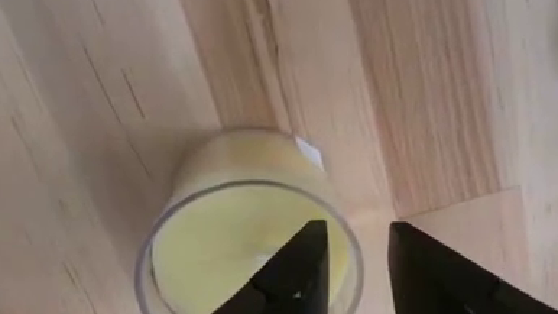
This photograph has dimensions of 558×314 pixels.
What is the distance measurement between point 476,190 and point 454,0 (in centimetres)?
6.2

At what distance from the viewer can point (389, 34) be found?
13.3 centimetres

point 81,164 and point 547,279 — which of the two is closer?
point 81,164

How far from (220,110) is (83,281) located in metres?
0.07

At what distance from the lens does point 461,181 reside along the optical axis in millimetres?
150

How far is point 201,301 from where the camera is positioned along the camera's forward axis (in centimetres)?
13.1

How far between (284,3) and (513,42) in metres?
0.07

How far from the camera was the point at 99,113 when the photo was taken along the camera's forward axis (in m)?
0.14

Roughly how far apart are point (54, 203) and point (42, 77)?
38 mm

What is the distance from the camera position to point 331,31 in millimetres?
133

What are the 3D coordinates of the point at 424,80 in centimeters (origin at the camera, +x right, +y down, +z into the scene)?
(4.4, -2.3, 13.8)

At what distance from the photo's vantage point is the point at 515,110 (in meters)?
0.14

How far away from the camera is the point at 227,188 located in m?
0.12

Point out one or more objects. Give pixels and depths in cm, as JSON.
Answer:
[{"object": "yellow candle", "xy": [229, 230], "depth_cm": 12.6}]

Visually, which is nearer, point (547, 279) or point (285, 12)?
point (285, 12)

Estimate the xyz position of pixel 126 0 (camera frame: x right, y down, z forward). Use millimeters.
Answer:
(-40, -42, 129)

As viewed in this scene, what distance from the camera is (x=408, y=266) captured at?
8.6 centimetres
